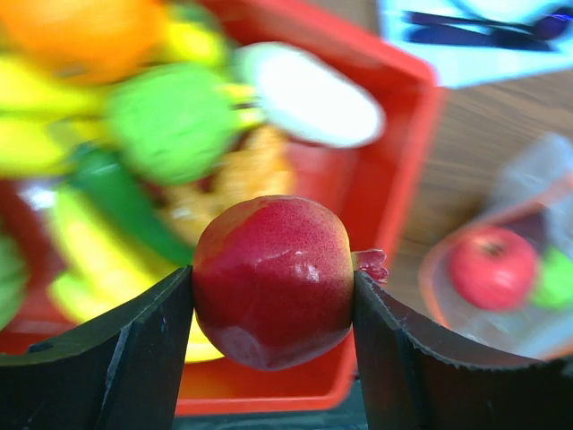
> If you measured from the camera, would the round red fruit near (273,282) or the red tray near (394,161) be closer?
round red fruit
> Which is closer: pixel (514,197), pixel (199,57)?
pixel (199,57)
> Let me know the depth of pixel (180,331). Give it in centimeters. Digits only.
12.1
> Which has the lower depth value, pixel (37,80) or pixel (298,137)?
pixel (37,80)
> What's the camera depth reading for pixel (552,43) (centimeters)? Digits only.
38.7
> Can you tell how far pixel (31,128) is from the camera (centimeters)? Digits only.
18.4
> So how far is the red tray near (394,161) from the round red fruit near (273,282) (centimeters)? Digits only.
20.1
